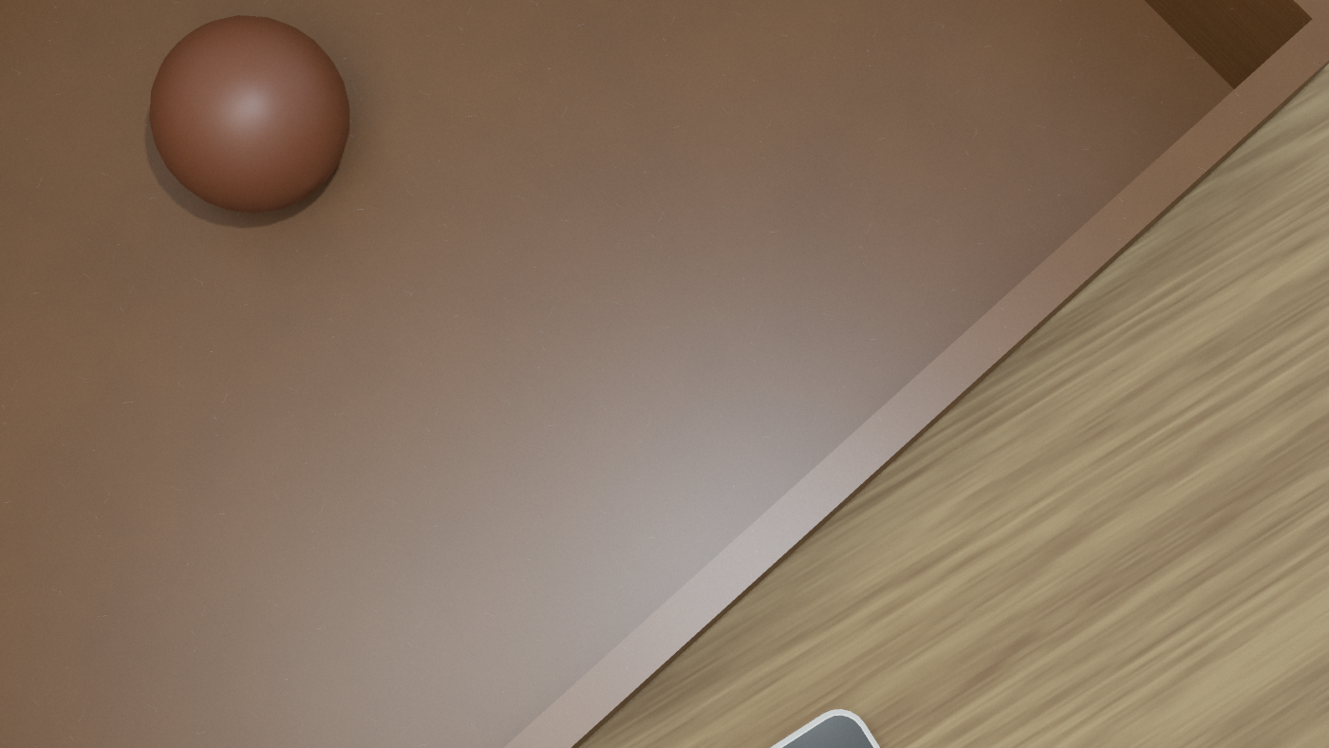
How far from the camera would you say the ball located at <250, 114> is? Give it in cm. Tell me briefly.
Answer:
The camera is separated from the ball located at <250, 114> by 57.6 cm.
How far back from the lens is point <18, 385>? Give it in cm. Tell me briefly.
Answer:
From the lens, point <18, 385> is about 62.3 cm away.
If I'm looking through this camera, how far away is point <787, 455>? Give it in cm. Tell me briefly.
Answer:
Measured from the camera, point <787, 455> is 62.0 cm away.
